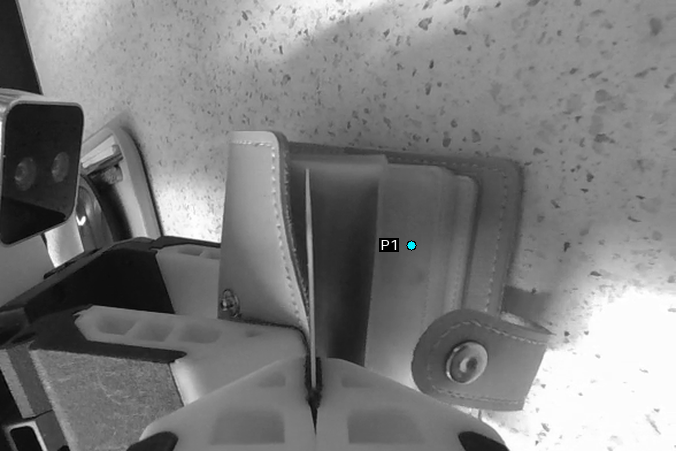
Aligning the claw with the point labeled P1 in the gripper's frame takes 27 mm to the right and 7 mm up.
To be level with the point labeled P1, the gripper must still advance 44 mm.
